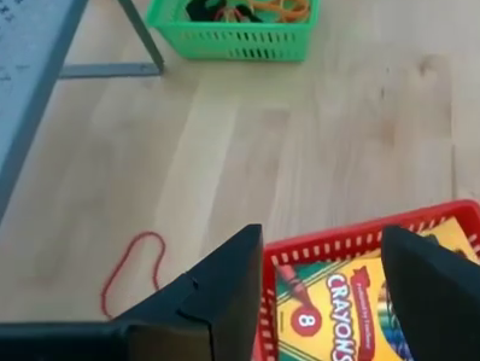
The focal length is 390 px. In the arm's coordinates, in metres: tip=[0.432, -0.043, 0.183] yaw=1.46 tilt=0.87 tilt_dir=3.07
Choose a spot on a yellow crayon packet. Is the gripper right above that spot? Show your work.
Yellow crayon packet: pixel (351, 318)
Going straight down, the gripper lands at: (318, 318)
Error right in the picture ~ 0.018 m
Error up in the picture ~ 0.000 m
Picture right, in the arm's axes = (cos(yaw), sin(yaw)) = (cos(1.46), sin(1.46)) = (0.111, 0.994)
Picture up, in the arm's axes = (-sin(yaw), cos(yaw)) = (-0.994, 0.111)
Move = error right * picture right + error up * picture up = 0.018 * (0.111, 0.994) + 0.000 * (-0.994, 0.111) = (0.002, 0.018) m
Target = tip + move = (0.432, -0.043) + (0.002, 0.018) = (0.434, -0.025) m
Length of the move = sqrt(0.002**2 + 0.018**2) = 0.018 m
Lined up (within 0.02 m)? 0.018 < 0.02, so yes
